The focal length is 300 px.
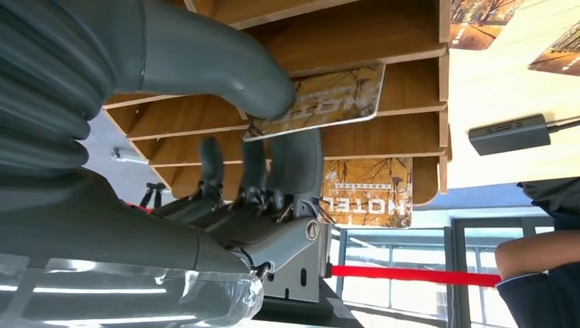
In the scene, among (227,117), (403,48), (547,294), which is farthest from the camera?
(547,294)

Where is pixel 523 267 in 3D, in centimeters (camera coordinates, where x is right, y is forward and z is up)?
(49.9, 62.0, -21.2)

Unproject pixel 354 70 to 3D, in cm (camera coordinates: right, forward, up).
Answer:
(2.5, 11.0, 3.7)

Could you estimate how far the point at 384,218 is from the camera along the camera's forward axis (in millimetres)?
156

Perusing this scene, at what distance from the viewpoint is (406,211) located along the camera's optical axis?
15.2 cm

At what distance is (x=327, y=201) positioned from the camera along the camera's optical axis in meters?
0.17

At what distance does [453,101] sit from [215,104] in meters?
0.23

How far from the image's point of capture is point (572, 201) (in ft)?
2.00

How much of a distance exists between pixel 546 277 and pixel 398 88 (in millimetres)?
710

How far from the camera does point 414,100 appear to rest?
0.391 ft

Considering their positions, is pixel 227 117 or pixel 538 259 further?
pixel 538 259

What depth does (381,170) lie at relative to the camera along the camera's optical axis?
0.16 meters

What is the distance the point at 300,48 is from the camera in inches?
4.85

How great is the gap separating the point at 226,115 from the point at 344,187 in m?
0.08

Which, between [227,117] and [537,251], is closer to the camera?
[227,117]

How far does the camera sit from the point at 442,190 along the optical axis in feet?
0.51

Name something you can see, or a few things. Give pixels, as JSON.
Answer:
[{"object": "card", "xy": [335, 99]}]

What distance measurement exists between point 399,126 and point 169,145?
0.515ft
